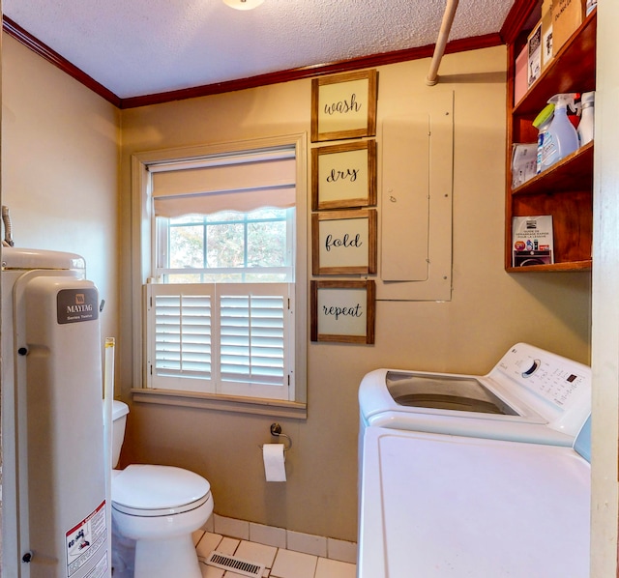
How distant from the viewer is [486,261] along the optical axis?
1380mm

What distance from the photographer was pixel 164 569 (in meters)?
1.31

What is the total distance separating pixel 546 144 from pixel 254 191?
4.21 ft

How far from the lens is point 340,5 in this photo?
1.21 metres

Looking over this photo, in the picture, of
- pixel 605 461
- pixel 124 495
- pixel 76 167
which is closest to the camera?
pixel 605 461

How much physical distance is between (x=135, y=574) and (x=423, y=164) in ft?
7.17

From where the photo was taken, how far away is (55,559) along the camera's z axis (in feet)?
2.87

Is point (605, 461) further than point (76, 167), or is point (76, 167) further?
point (76, 167)

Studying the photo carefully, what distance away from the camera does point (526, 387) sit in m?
1.09

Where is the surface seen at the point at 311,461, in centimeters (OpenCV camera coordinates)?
(1, 88, 158)

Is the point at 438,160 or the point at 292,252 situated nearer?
the point at 438,160

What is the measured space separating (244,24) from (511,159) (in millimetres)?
1256

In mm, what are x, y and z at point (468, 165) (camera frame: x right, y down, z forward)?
(712, -552, 1391)

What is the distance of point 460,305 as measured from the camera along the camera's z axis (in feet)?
4.63

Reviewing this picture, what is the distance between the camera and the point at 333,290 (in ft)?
5.06

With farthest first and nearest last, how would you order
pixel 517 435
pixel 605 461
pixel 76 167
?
pixel 76 167, pixel 517 435, pixel 605 461

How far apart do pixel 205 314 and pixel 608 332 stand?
65.8 inches

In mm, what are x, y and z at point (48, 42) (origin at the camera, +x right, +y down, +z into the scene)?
(-1161, -1101, 1385)

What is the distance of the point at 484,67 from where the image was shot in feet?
4.49

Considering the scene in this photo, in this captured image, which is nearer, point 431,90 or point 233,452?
point 431,90

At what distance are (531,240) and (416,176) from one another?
0.55 metres

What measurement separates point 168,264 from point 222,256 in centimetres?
37

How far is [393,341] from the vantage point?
1.48 metres
